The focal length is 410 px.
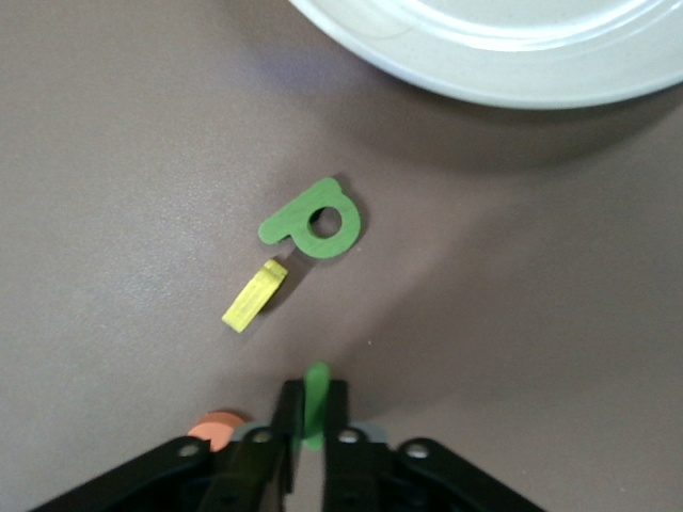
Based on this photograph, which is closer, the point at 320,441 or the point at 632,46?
the point at 632,46

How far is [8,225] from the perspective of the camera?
5.85 inches

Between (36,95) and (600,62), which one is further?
(36,95)

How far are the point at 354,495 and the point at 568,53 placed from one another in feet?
0.445

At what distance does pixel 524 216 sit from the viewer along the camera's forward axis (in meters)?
0.142

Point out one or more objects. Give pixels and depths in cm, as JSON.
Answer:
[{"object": "beige plate", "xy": [480, 66], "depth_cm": 12.0}]

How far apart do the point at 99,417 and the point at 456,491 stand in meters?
0.138

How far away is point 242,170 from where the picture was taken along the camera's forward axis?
5.62 inches

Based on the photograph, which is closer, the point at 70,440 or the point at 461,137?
the point at 461,137

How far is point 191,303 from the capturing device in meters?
0.151

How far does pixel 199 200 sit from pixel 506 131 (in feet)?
0.353

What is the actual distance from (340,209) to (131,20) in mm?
94

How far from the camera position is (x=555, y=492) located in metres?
0.159

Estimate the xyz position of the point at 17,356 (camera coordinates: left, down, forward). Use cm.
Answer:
(12.5, 3.8, 15.7)

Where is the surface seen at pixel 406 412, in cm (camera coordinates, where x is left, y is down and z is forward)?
(-2.3, 5.9, 15.6)

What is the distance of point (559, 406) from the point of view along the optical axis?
0.503 ft

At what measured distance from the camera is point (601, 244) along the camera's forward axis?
0.469ft

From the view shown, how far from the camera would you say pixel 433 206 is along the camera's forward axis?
0.143 m
